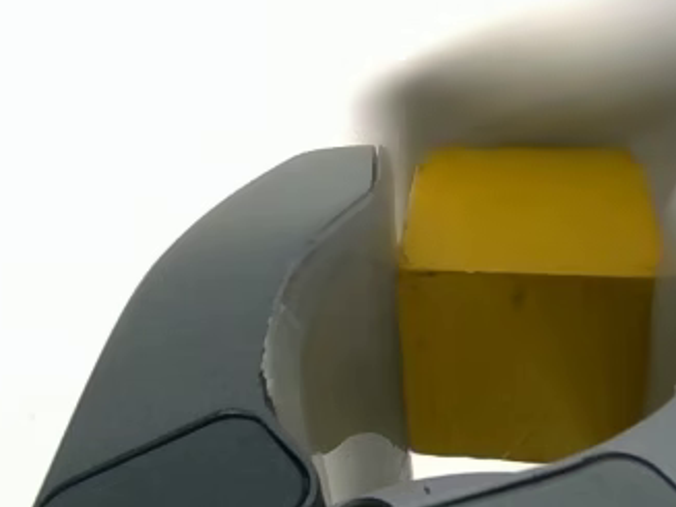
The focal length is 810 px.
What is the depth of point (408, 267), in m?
0.12
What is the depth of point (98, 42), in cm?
16.0
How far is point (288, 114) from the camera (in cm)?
16.2
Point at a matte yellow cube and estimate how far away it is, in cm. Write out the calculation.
Position in the image: (528, 299)
Opposite edges: (397, 301), (651, 308)
Size in the image = √((651 - 397)² + (308 - 301)²) = 254 px
Physical size ≈ 3.6 cm
Depth = focal length × physical size / size in the image = 810 × 3.6 / 254 = 11.5 cm
